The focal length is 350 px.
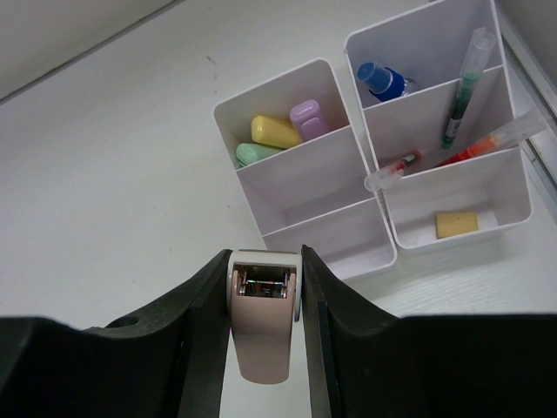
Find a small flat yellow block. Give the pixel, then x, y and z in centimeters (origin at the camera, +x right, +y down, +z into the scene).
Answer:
(455,224), at (15.3, 1.1, 29.8)

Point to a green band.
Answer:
[465,83]

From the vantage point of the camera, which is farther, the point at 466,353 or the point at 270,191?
the point at 270,191

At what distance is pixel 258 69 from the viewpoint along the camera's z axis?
0.421 m

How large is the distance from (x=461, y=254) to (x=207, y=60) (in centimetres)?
37.9

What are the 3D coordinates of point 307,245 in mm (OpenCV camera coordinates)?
(25, 30, 311)

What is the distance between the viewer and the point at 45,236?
1.533 ft

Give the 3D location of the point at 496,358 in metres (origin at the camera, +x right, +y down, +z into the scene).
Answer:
(0.020, 0.013, 0.031)

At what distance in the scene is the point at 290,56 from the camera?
411 millimetres

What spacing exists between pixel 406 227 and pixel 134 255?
0.312m

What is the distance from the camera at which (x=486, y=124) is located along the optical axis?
264 millimetres

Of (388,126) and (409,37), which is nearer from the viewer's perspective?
(409,37)

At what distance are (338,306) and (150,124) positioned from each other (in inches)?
17.22

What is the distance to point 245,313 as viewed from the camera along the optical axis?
119 mm

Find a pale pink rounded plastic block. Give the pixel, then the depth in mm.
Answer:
[261,344], 129 mm

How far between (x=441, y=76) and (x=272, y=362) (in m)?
0.263

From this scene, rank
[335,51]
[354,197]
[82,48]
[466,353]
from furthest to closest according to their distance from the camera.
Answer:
[82,48] → [335,51] → [354,197] → [466,353]

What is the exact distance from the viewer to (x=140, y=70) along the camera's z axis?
48.4 cm

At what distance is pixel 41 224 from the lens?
1.560ft

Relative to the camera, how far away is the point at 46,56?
0.542 metres
